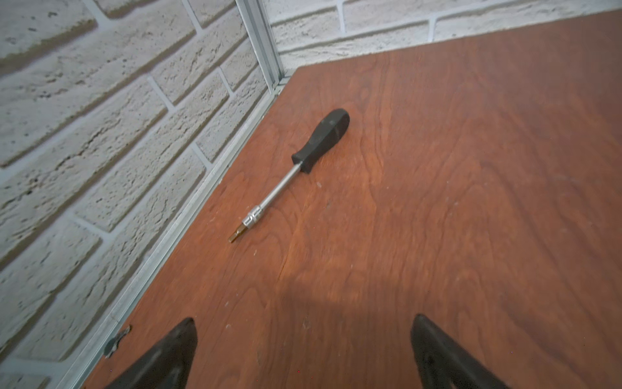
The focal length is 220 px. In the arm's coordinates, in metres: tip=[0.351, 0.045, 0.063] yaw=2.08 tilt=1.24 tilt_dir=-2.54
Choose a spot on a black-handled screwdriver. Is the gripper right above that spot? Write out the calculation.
Black-handled screwdriver: pixel (329, 131)
Going straight down, the gripper lands at: (333, 348)
Offset right in the image ≈ 0.017 m
Offset up in the image ≈ 0.185 m
Image right, in the arm's axes = (cos(yaw), sin(yaw)) = (cos(2.08), sin(2.08)) = (-0.487, 0.873)
Image up, in the arm's axes = (-sin(yaw), cos(yaw)) = (-0.873, -0.487)
Move = offset right × image right + offset up × image up = 0.017 × (-0.487, 0.873) + 0.185 × (-0.873, -0.487) = (-0.170, -0.075) m
Goal = tip + move = (0.351, 0.045) + (-0.170, -0.075) = (0.181, -0.030) m
Length of the move = √((-0.170)² + (-0.075)²) = 0.186 m
Lined up (within 0.02 m)? 0.186 ≥ 0.02, so no
